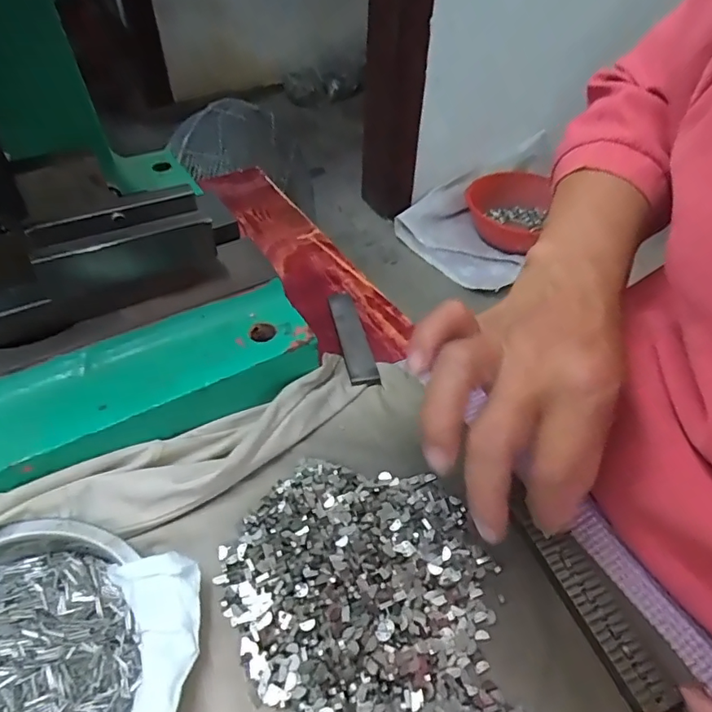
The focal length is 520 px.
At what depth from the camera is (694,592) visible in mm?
229

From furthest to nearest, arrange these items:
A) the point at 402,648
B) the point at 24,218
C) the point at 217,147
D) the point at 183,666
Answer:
the point at 217,147
the point at 24,218
the point at 402,648
the point at 183,666

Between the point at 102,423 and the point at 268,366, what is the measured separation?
85 mm

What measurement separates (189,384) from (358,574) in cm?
12.3

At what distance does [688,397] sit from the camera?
217mm

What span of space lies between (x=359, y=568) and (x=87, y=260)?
0.633ft

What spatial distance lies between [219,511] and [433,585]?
10.9 cm

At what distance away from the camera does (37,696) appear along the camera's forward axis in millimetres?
211

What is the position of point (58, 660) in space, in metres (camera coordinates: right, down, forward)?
(-0.123, 0.125, 0.219)

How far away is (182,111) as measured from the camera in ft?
7.707

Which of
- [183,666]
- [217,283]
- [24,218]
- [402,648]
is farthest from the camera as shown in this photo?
[217,283]

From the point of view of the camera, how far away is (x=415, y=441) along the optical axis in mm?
297

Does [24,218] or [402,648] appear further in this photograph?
[24,218]

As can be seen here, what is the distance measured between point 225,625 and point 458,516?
4.72 inches

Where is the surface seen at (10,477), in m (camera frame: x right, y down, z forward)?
(-0.153, 0.054, 0.233)

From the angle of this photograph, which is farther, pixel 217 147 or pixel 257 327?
pixel 217 147

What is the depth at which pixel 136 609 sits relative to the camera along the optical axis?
0.693 ft

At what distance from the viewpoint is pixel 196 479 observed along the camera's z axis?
0.248 meters

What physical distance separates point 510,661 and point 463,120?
5.447 ft

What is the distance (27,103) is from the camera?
1.320 ft

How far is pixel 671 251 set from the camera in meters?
0.227

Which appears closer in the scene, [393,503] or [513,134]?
[393,503]

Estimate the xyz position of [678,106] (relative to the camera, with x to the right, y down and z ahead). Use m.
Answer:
(0.176, -0.136, 0.283)
